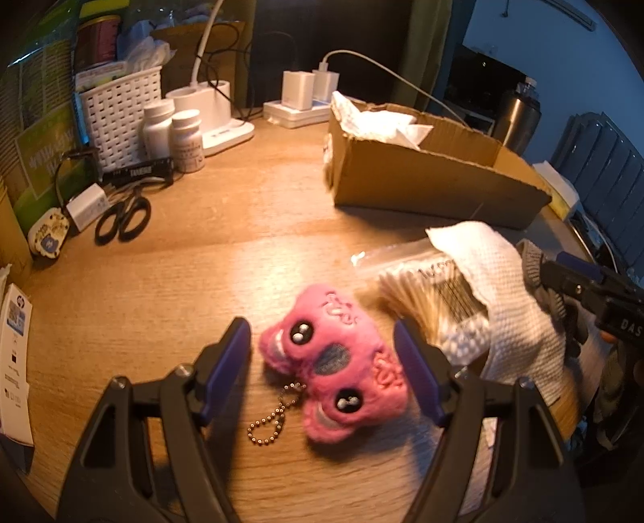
the point at x=351, y=235 range from camera	7.4 in
the point at x=390, y=176 distance from lens	7.0 in
the point at x=157, y=206 z distance from camera	7.1 in
estimated 3D distance, the point at x=157, y=206 to the point at x=251, y=114	9.2 in
3D distance between the point at x=390, y=176 and the point at x=281, y=454	7.6 in
measured distance the point at x=267, y=84 to the point at x=351, y=235	21.7 in
